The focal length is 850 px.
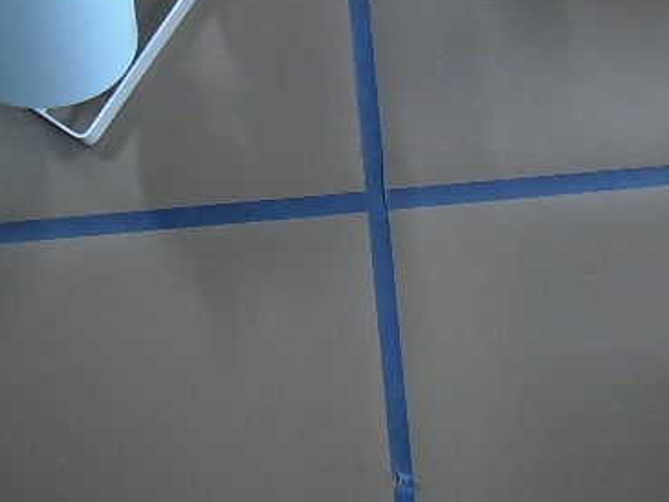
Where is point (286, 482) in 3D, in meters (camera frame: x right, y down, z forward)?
(-0.023, 0.110, 0.397)

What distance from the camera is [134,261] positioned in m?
0.409

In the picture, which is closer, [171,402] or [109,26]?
[109,26]

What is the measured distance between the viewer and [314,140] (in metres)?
0.417

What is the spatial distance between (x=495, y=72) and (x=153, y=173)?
17.2 cm

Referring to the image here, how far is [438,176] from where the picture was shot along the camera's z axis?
1.362 ft

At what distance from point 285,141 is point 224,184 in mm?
35

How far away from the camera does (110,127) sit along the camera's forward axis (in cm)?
41.6

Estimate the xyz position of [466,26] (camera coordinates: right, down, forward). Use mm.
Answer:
(64, -108, 424)

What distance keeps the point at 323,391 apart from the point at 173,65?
0.564ft

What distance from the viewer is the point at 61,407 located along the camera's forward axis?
400 millimetres

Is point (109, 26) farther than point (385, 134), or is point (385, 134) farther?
point (385, 134)

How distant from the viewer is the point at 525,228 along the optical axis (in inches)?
16.25

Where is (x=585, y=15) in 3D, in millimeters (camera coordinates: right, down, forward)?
(122, -114, 426)

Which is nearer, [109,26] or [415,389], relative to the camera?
[109,26]

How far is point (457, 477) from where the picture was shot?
1.306 feet

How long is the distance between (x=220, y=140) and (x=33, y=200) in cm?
9.3

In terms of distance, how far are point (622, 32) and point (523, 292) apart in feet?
0.447

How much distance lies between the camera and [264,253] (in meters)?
0.410

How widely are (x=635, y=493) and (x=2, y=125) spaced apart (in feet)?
1.146

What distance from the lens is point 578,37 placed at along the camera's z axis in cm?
42.4
